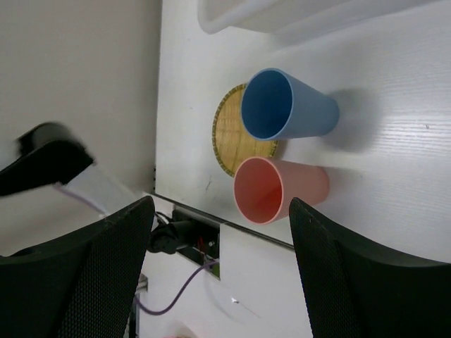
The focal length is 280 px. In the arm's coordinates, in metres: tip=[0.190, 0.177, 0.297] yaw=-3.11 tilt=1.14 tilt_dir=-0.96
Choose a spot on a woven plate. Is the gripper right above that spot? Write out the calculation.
Woven plate: pixel (234, 146)
Going straight down, the gripper lands at: (409, 182)
Offset right in the image ≈ -0.304 m
Offset up in the image ≈ 0.060 m
Image right, in the arm's axes = (cos(yaw), sin(yaw)) = (cos(-3.11), sin(-3.11)) = (-1.000, -0.032)
Image up, in the arm's axes = (-sin(yaw), cos(yaw)) = (0.032, -1.000)
Move = offset right × image right + offset up × image up = -0.304 × (-1.000, -0.032) + 0.060 × (0.032, -1.000) = (0.306, -0.050) m
New position = tip + move = (0.190, 0.177) + (0.306, -0.050) = (0.496, 0.127) m
Distance to move = √(0.306² + (-0.050)²) = 0.310 m
Lined up (within 0.02 m)? 0.310 ≥ 0.02, so no
